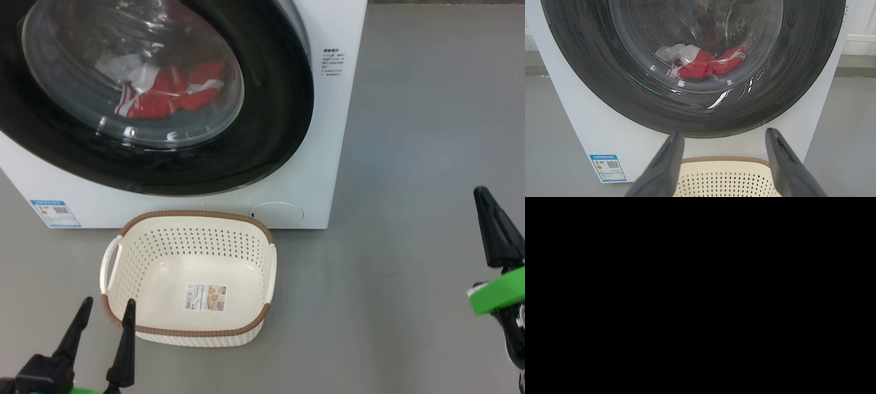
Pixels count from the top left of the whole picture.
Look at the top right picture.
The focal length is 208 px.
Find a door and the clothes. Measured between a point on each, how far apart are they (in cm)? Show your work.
Door: at (586, 57), depth ≈ 35.3 cm
Clothes: at (704, 65), depth ≈ 48.1 cm
Difference across the image ≈ 18.8 cm
Depth difference = 48.1 − 35.3 = 12.8 cm
Straight-line distance = √(difference across the image² + depth difference²) = √(18.8² + 12.8²) = 22.7 cm
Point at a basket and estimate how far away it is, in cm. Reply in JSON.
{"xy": [722, 188], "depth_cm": 55.4}
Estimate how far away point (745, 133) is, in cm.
51.8
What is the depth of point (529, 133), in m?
0.73
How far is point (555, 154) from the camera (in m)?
0.66
